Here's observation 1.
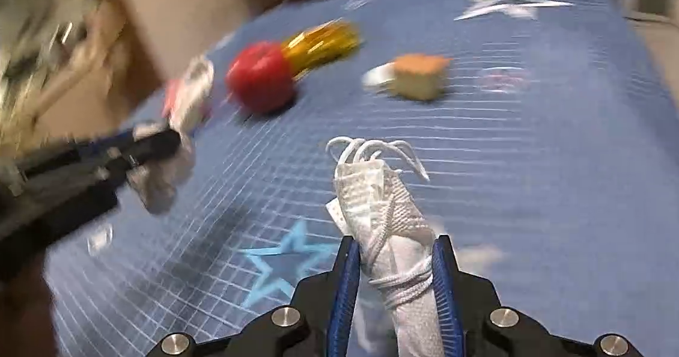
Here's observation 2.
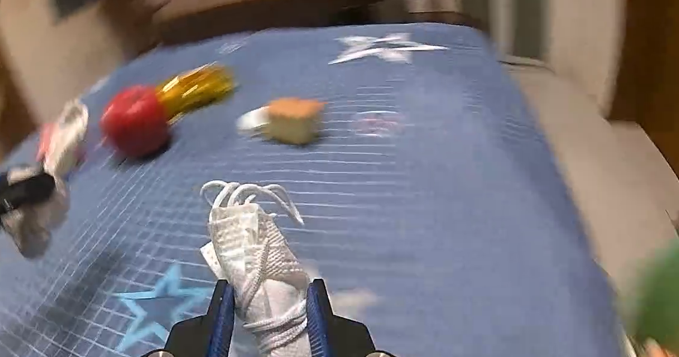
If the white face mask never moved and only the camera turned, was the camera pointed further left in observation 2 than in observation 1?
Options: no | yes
no
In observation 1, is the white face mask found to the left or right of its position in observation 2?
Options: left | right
right
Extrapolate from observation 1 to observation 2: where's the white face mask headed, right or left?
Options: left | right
left
